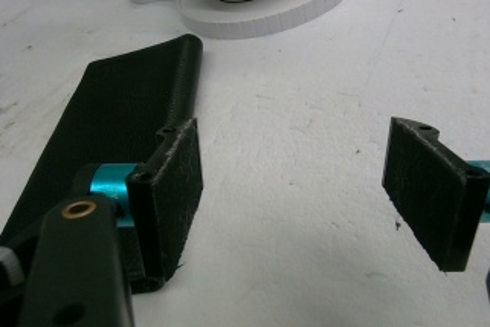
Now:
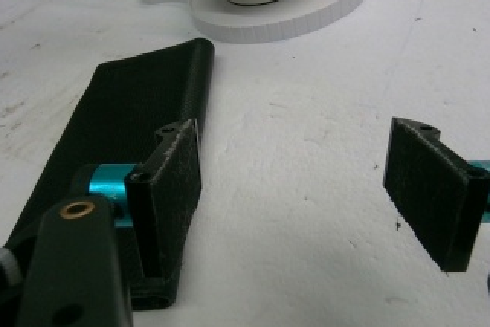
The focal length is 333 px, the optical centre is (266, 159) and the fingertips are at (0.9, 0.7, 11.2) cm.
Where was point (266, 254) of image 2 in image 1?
[252, 237]
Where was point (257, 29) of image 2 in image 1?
[244, 25]
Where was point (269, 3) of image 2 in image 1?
[255, 0]
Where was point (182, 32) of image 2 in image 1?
[171, 30]
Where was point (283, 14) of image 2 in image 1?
[269, 9]
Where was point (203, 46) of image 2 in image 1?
[191, 43]
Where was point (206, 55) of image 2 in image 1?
[194, 52]
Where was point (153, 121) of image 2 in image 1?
[143, 115]
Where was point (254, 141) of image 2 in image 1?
[241, 131]
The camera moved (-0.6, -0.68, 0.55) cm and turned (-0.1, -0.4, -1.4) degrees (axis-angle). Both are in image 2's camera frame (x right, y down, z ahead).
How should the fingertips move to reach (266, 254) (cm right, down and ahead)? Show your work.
In image 1: (252, 237)
Lens distortion: small
With the camera's turn undone = (252, 237) rotated by (0.1, 0.4, 1.4) degrees = (252, 236)
Parallax in y = 236 - 254 = -18 px
Pixels from centre = 236 - 159 = 77 px
Depth = (focal length × move down - pixels from centre × move ahead) / parallax = (333 × (-0.68) - 77 × 0.55) / (-18) = (-226.44 - 42.35) / (-18) = -268.79 / (-18) = 14.9 cm
Right of the camera = (x - centre x) × depth / focal length = (266 - 266) × 14.9 / 333 = 0.0 cm
Down from the camera = (y - centre y) × depth / focal length = (254 - 159) × 14.9 / 333 = 4.3 cm
From the fingertips = (right, down, depth) - fingertips = (0.0, 4.3, 14.9) - (0.9, 0.7, 11.2) = (-0.9, 3.6, 3.7) cm
If I closed now, would that point be between the fingertips? no
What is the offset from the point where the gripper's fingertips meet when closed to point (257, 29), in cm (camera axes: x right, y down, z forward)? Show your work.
In image 1: (244, 25)
Lens distortion: small
With the camera's turn undone = (244, 25) rotated by (0.1, 0.4, 1.4) degrees = (250, 24)
Parallax in x = 250 - 257 = -7 px, too small to triangulate
Depth by eye ≈ 25.6 cm
Right of the camera = (x - centre x) × depth / focal length = (257 - 266) × 25.6 / 333 = -0.7 cm
Down from the camera = (y - centre y) × depth / focal length = (29 - 159) × 25.6 / 333 = -10.0 cm
From the fingertips = (right, down, depth) - fingertips = (-0.7, -10.0, 25.6) - (0.9, 0.7, 11.2) = (-1.6, -10.7, 14.4) cm
If I closed now, would that point be between the fingertips? no
